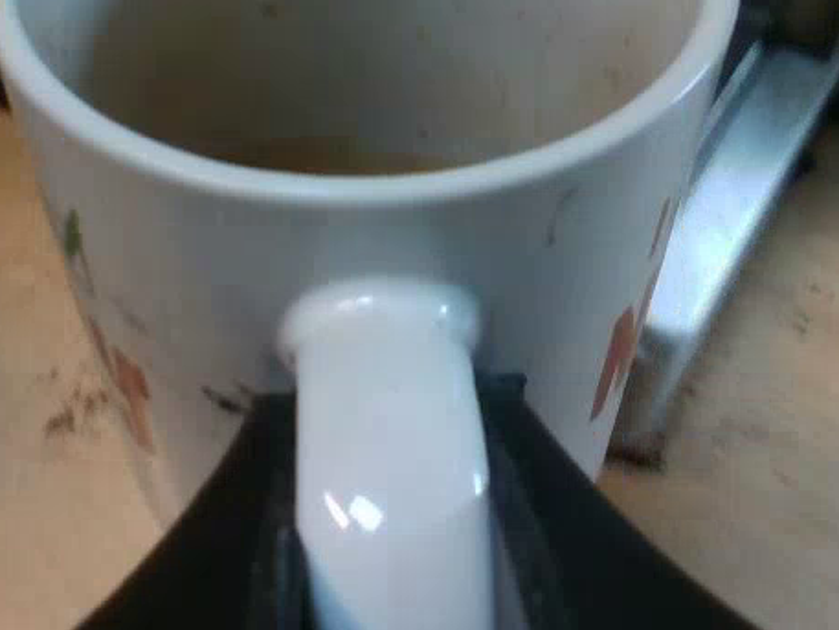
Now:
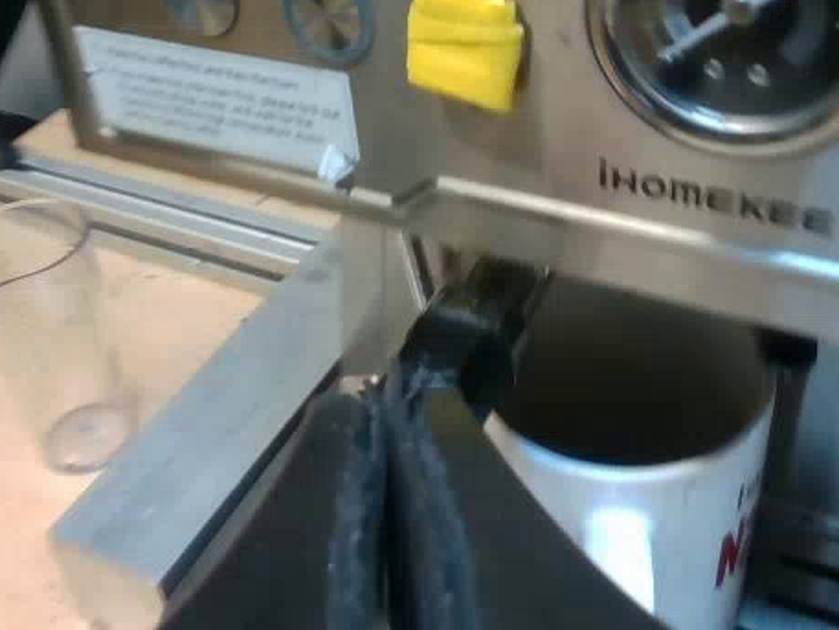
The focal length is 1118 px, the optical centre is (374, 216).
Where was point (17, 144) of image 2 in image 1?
out of view
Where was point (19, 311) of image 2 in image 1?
out of view
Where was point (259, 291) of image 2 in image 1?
out of view
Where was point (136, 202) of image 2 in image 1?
out of view
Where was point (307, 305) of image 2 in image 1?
out of view
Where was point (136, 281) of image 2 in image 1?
out of view
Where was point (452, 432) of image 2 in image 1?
on the gripper
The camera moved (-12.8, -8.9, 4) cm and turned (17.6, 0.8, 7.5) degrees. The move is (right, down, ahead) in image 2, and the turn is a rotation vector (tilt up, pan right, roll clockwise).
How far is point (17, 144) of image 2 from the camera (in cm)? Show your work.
Match in image 1: out of view, so can't triangulate
Estimated depth ≈ 73.9 cm
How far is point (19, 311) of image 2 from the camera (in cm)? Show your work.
Match in image 1: out of view, so can't triangulate
Estimated depth ≈ 45.8 cm
